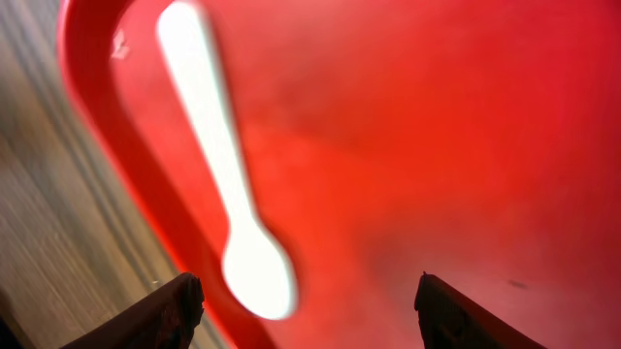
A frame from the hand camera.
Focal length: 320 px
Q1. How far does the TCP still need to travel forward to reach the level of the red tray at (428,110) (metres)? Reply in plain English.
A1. The forward offset of the red tray at (428,110) from the gripper's fingertips along the gripper's pointing direction is 0.065 m.

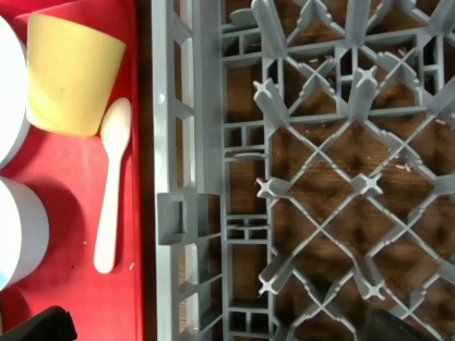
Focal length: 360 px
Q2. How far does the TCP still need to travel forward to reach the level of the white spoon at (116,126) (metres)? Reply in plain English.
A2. The forward offset of the white spoon at (116,126) from the gripper's fingertips along the gripper's pointing direction is 0.240 m.

